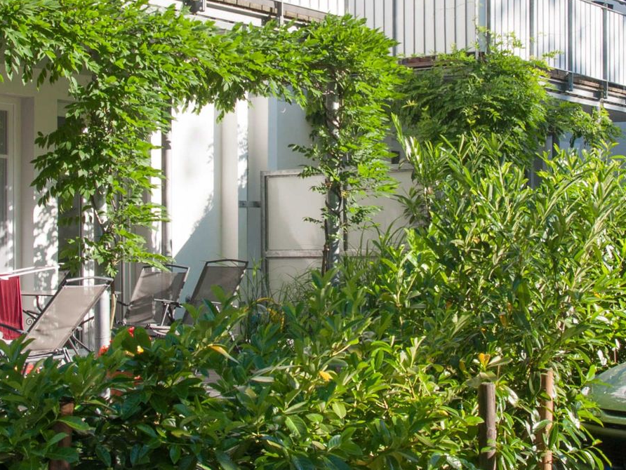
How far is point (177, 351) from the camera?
559cm

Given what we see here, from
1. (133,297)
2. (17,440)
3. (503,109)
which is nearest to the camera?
(17,440)

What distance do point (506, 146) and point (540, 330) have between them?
198 inches

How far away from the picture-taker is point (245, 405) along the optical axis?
18.4ft

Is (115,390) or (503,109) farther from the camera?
(503,109)

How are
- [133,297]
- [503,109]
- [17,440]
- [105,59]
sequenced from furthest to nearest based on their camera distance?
1. [503,109]
2. [133,297]
3. [105,59]
4. [17,440]

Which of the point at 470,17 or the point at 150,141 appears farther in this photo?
the point at 470,17

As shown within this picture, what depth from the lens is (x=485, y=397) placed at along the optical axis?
259 inches

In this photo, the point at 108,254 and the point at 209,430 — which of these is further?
the point at 108,254

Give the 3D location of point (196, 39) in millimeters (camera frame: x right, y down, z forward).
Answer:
(-859, -1446, 9734)

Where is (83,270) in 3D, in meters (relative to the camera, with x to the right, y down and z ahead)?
(-1.65, 0.25, 9.67)

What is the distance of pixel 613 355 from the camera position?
8.79 meters

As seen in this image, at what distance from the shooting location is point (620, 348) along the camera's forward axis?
915 centimetres

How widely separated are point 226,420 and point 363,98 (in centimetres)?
643

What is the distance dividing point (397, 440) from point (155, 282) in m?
5.57

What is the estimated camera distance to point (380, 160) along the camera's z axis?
39.5 feet

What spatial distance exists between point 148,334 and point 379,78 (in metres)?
6.29

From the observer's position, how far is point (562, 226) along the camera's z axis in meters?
7.08

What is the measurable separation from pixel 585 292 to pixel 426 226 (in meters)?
1.15

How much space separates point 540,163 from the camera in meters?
16.1

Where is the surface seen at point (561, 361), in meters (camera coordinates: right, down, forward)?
(1.36, 0.69, 7.24)

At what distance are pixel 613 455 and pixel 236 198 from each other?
6.94 metres

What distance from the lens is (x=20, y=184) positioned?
12389mm
